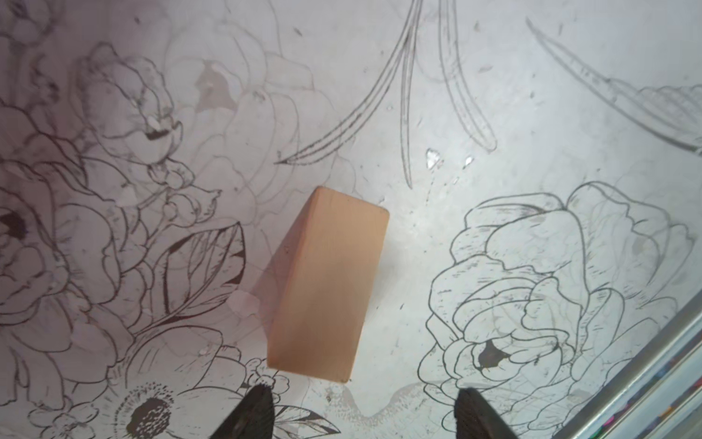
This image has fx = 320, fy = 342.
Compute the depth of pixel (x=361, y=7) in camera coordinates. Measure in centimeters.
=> 10.0 cm.
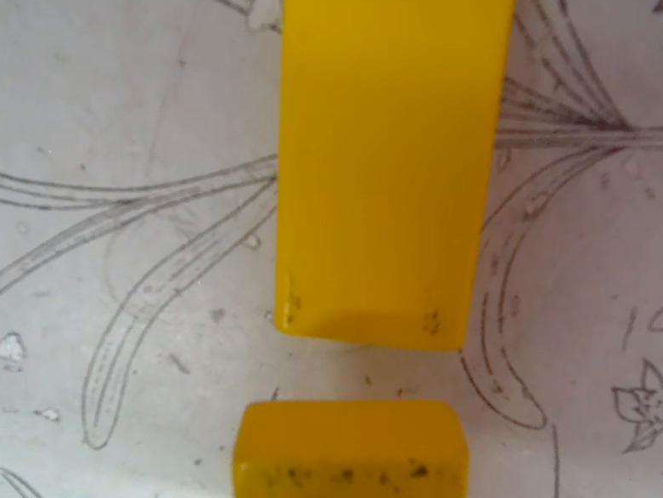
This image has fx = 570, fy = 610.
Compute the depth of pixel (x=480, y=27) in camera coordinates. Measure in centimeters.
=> 7.7 cm.
